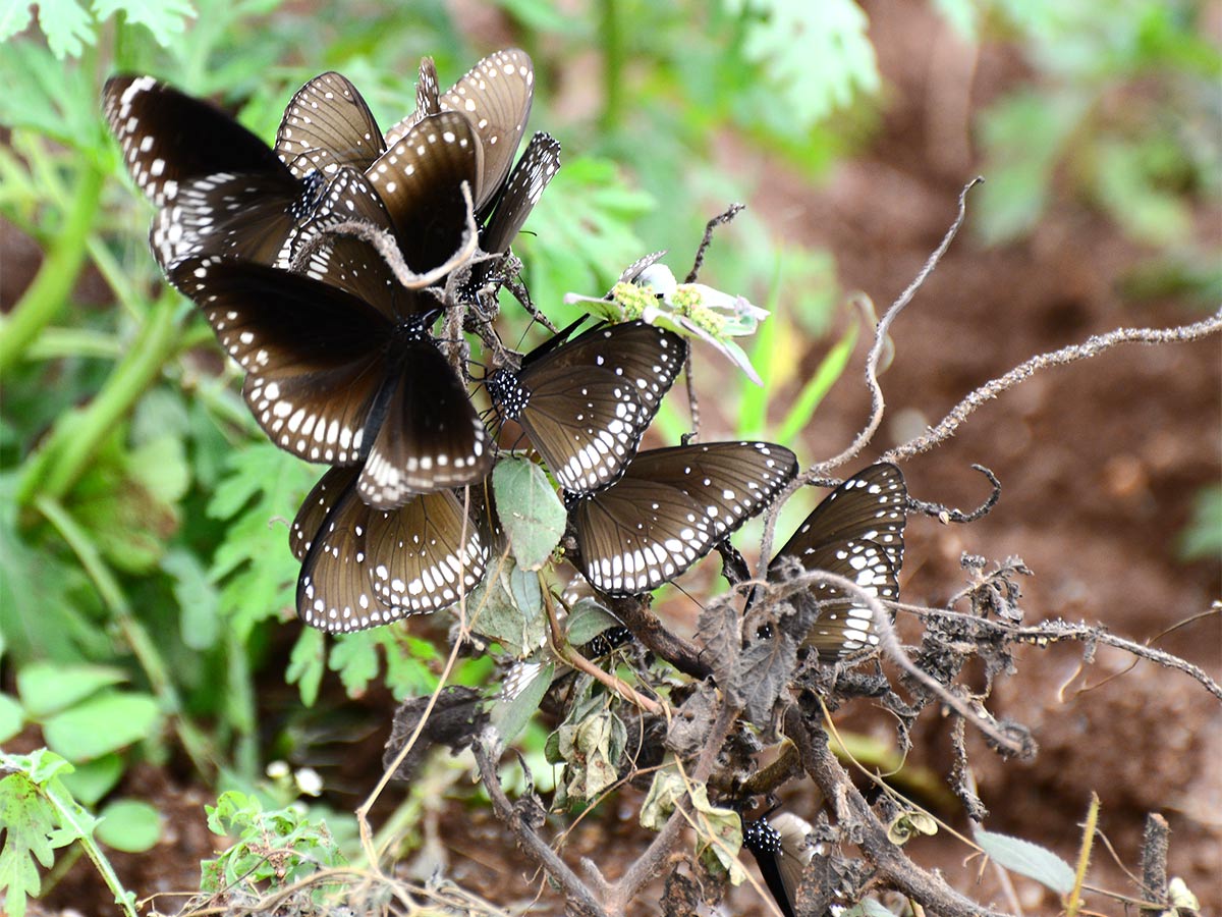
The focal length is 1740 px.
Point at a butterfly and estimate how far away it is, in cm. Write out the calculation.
Location: (343, 375)
Endpoints: (187, 258), (483, 476)
Size in pixels = sqrt((483 - 187)**2 + (476 - 258)**2) = 368 px
Actual size ~ 6.5 cm
Depth = focal length * actual size / size in pixels = 1740 * 6.5 / 368 = 30.7 cm
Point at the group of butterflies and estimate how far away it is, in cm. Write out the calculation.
Location: (409, 391)
Endpoints: (104, 98), (843, 654)
Size in pixels = sqrt((843 - 104)**2 + (654 - 98)**2) = 925 px
Actual size ~ 17.2 cm
Depth = focal length * actual size / size in pixels = 1740 * 17.2 / 925 = 32.4 cm
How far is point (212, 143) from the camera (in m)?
0.33
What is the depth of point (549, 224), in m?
0.44
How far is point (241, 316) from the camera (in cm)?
30.3
